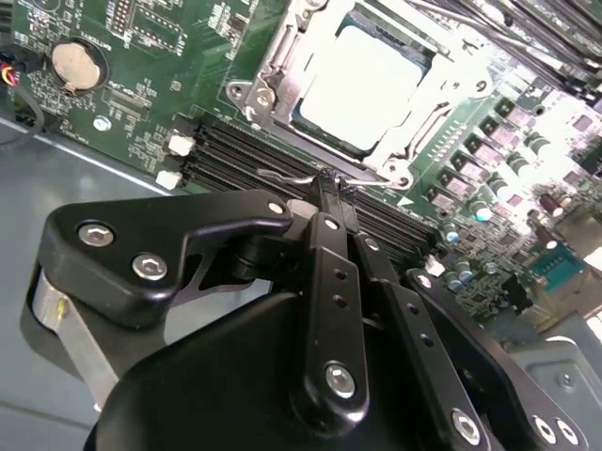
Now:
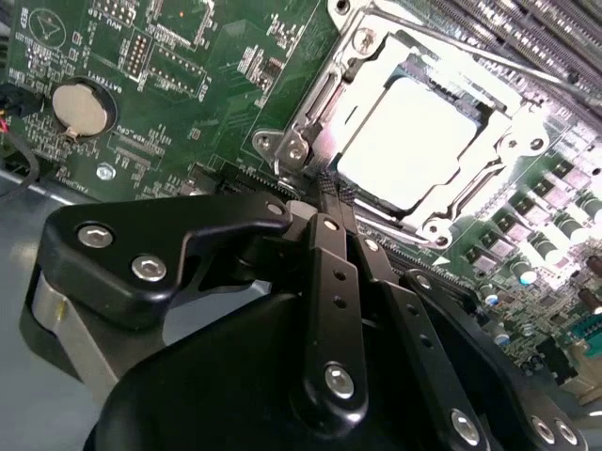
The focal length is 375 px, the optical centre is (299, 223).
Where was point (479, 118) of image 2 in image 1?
[424, 63]
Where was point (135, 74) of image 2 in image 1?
[121, 33]
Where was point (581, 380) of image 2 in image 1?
[538, 310]
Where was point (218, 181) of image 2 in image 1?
[196, 126]
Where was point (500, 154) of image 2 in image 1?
[447, 96]
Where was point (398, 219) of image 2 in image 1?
[360, 161]
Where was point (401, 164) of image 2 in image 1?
[357, 107]
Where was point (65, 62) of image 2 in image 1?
[61, 24]
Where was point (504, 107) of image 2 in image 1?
[448, 52]
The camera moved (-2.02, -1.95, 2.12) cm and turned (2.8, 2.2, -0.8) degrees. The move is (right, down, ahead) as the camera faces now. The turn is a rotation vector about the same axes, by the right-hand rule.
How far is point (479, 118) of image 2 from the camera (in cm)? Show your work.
In image 1: (424, 63)
Lens distortion: small
Without the rotation = (424, 63) rotated by (-2.8, -2.2, 0.8) degrees = (408, 88)
Shift in x = 408 − 479 = -71 px
Pixels from centre = 408 − 299 = 109 px
Depth = (focal length × move right − pixels from centre × move ahead) ÷ shift = (375 × (-2.02) − 109 × 2.12) ÷ (-71) = (-757.5 − 231.08) ÷ (-71) = -988.58 ÷ (-71) = 13.9 cm
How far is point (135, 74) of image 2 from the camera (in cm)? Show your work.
In image 1: (121, 33)
Lens distortion: small
Without the rotation = (121, 33) rotated by (-2.8, -2.2, 0.8) degrees = (110, 50)
Shift in x = 110 − 135 = -25 px
Pixels from centre = 110 − 299 = -189 px
Depth = (focal length × move right − pixels from centre × move ahead) ÷ shift = (375 × (-2.02) − (-189) × 2.12) ÷ (-25) = (-757.5 − (-400.68)) ÷ (-25) = -356.82 ÷ (-25) = 14.3 cm
